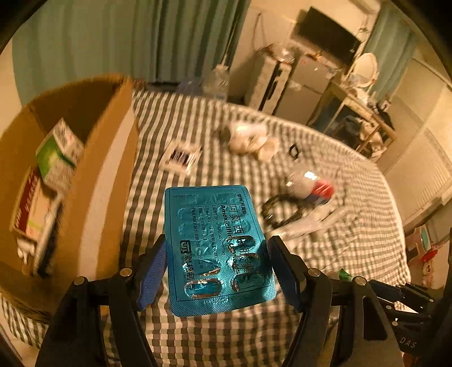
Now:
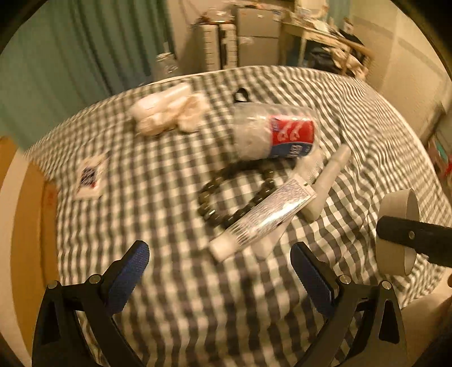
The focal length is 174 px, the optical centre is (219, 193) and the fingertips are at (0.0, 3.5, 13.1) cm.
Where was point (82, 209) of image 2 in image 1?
[168, 179]
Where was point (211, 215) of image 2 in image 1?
[269, 219]
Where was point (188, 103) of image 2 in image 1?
[267, 143]
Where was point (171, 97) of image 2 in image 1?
[255, 132]
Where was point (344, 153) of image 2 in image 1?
[342, 211]
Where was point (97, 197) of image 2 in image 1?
[185, 176]
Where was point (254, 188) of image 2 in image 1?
[292, 212]
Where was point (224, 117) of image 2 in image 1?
[282, 162]
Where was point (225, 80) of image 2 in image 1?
[287, 134]
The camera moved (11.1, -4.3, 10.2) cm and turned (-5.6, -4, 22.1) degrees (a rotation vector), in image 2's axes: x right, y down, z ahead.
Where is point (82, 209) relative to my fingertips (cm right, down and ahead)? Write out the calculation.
In image 1: (168, 179)
Lens distortion: too large to triangulate
Estimated depth ≈ 17.9 cm
Right of the camera ≈ -18.2 cm
Down from the camera ≈ 2.2 cm
From the fingertips = (right, down, depth) − fingertips = (-18.2, 2.2, 17.9) − (0.0, 3.5, 13.1) = (-18.2, -1.3, 4.8) cm
Between the fingers? no
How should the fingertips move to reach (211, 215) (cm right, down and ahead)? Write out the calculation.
In image 1: (269, 219)
Lens distortion: small
With the camera's turn undone = (269, 219) rotated by (5.6, 4, -22.1) degrees = (285, 179)
Shift in x = 285 − 211 = 74 px
Pixels from centre = 285 − 219 = 66 px
Depth = (focal length × move right − pixels from centre × move ahead) ÷ shift = (174 × 11.1 − 66 × 10.2) ÷ 74 = (1931.4 − 673.2) ÷ 74 = 1258.2 ÷ 74 = 17.0 cm
Right of the camera = (x − centre x) × depth ÷ focal length = (211 − 219) × 17.0 ÷ 174 = -0.8 cm
Down from the camera = (y − centre y) × depth ÷ focal length = (215 − 193) × 17.0 ÷ 174 = 2.1 cm
From the fingertips = (right, down, depth) − fingertips = (-0.8, 2.1, 17.0) − (0.0, 3.5, 13.1) = (-0.8, -1.4, 3.9) cm
Between the fingers? no
